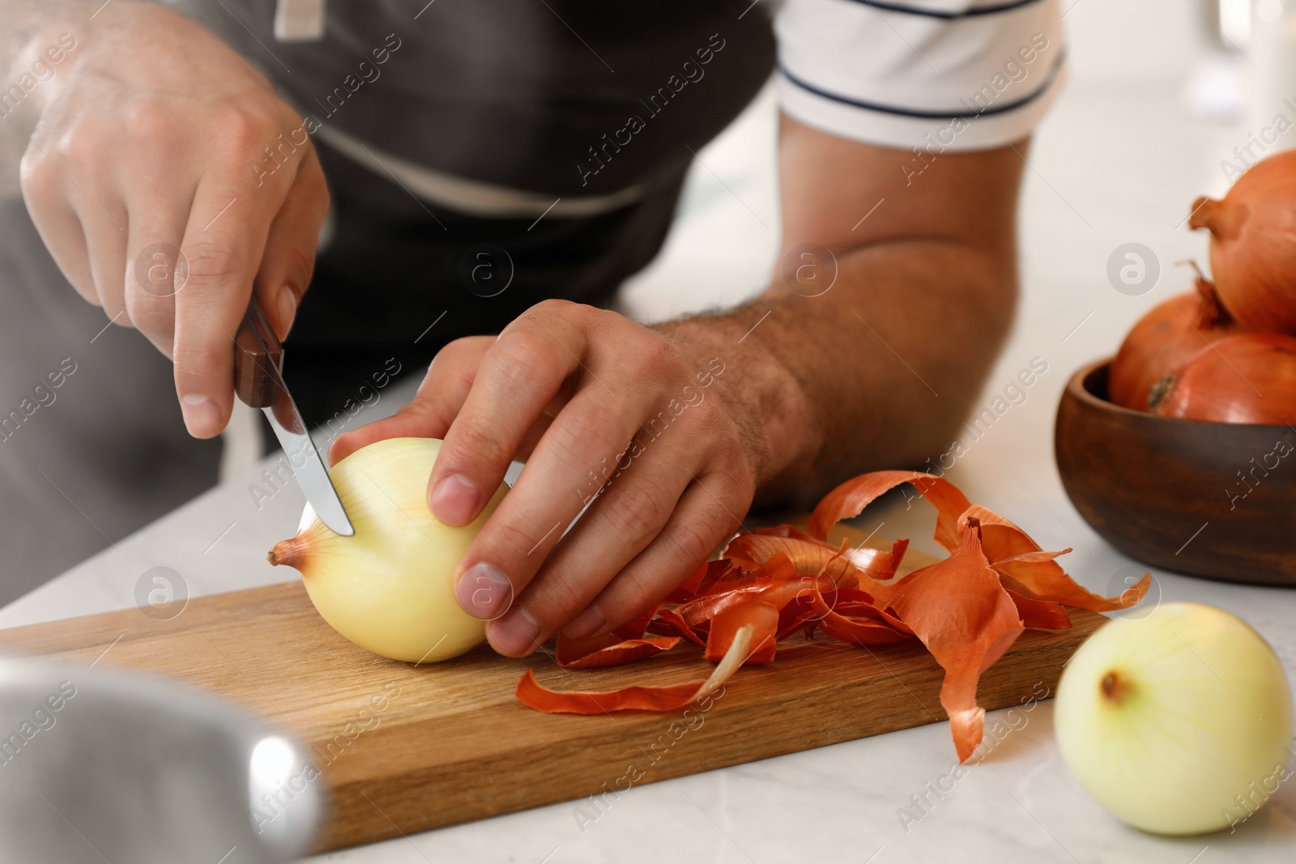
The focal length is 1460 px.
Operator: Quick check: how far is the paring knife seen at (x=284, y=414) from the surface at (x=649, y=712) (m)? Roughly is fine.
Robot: About 0.15 meters
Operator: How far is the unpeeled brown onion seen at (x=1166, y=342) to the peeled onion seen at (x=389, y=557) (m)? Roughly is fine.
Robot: About 0.29 meters
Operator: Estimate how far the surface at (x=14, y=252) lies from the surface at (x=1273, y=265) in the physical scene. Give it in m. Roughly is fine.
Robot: About 0.62 meters
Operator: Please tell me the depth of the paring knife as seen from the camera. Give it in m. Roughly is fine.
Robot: About 0.46 meters
